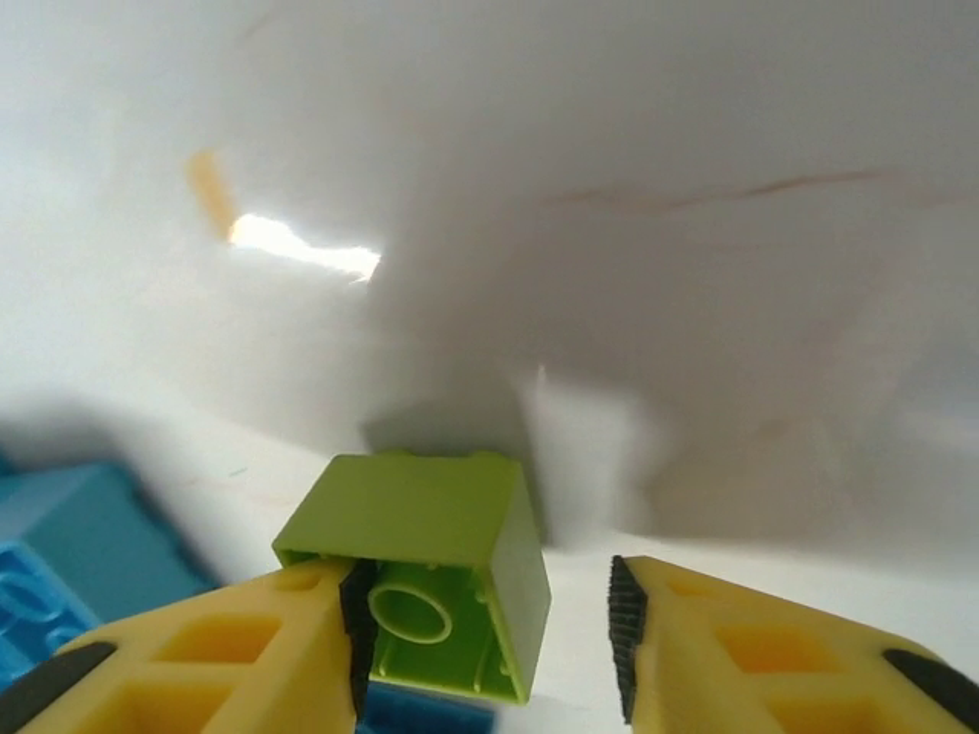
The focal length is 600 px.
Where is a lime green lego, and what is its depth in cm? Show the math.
Location: (461, 595)
Endpoints: (274, 542), (547, 585)
Size in pixels = sqrt((547 - 274)**2 + (585 - 542)**2) = 276 px
True size ~ 4.3 cm
Distance from the camera = focal length * true size / size in pixels = 600 * 4.3 / 276 = 9.3 cm
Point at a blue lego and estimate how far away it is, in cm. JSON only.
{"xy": [392, 710], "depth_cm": 13.8}
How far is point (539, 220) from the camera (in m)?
0.07
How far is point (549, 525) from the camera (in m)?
0.10
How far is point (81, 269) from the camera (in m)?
0.09
